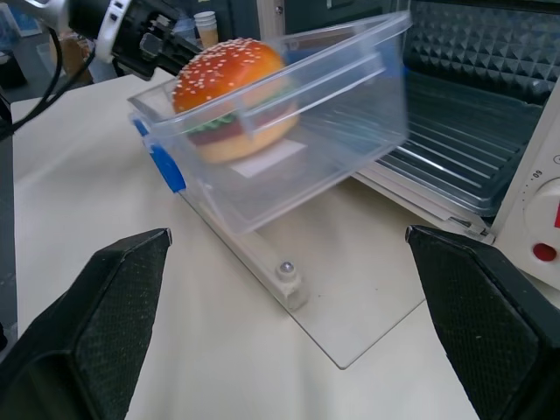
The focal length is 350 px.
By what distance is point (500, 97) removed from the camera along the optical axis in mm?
367

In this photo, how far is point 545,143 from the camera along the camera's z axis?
18.3 cm

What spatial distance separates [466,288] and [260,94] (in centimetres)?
13.8

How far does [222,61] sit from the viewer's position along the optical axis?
22.1cm

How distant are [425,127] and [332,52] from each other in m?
0.19

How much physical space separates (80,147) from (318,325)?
39.2cm

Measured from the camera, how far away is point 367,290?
24.1cm

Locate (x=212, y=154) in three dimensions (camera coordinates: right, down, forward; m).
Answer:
(-0.034, -0.029, 0.188)

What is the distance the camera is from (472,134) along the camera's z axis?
0.32 meters

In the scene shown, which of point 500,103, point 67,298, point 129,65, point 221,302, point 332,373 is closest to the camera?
point 67,298

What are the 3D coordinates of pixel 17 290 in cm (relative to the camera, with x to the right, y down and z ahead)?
(-20.4, 6.6, 27.2)

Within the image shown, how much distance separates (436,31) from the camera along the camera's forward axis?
38.8 cm

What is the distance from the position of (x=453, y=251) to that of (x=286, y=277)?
158mm

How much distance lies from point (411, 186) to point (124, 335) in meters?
0.25

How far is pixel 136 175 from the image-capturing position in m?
0.39

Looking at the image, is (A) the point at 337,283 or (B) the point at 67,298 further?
(A) the point at 337,283

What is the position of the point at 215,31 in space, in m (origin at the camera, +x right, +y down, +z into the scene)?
(-0.182, -0.533, 1.051)

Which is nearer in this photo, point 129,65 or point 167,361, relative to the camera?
point 167,361

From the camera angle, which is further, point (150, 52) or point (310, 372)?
point (150, 52)

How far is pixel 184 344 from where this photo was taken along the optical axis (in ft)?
0.74

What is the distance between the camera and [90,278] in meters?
0.07

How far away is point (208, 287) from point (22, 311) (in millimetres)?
141

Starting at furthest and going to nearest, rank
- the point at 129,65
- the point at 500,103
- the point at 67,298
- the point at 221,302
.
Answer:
1. the point at 500,103
2. the point at 129,65
3. the point at 221,302
4. the point at 67,298
